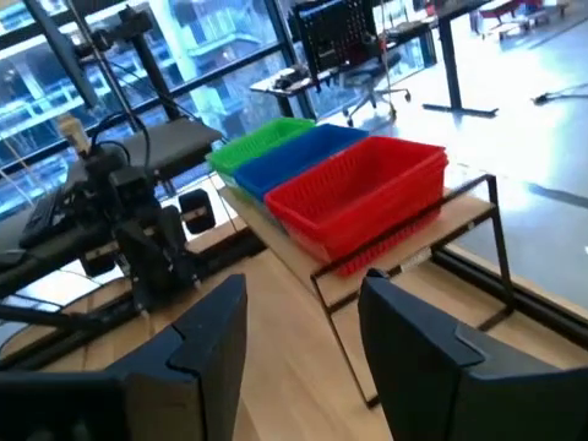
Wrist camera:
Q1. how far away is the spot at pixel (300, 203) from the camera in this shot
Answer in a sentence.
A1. That's 0.46 meters.

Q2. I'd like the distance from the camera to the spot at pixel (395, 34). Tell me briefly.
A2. Roughly 2.55 meters from the viewpoint.

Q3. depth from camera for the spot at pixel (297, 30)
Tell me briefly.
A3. About 2.16 meters from the camera.

